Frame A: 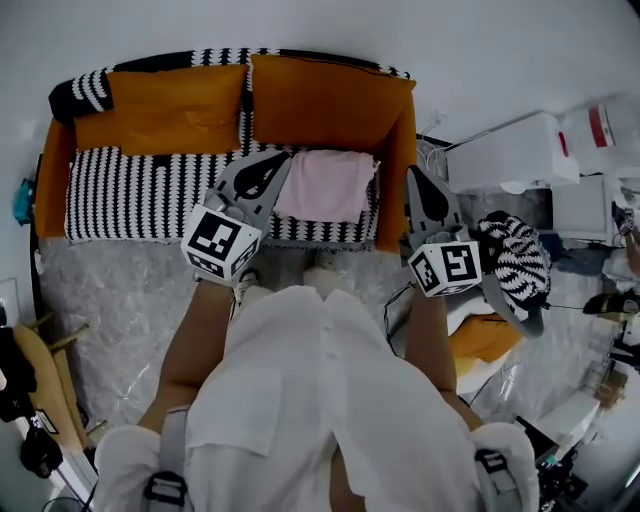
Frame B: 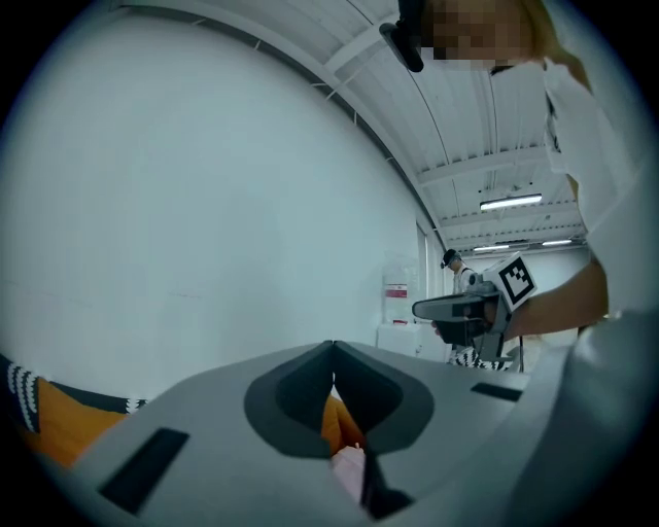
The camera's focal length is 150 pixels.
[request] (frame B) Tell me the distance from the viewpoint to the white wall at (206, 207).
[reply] Approximately 45.2 centimetres.
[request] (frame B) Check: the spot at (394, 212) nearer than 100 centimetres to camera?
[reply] No
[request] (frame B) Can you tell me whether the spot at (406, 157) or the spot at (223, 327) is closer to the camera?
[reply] Looks like the spot at (223, 327).
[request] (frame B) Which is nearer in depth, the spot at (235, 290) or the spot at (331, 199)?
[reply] The spot at (235, 290), it seems.
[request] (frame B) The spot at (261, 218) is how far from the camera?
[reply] Roughly 60.0 centimetres from the viewpoint.
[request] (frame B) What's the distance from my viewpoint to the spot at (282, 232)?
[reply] I'd estimate 66.6 centimetres.
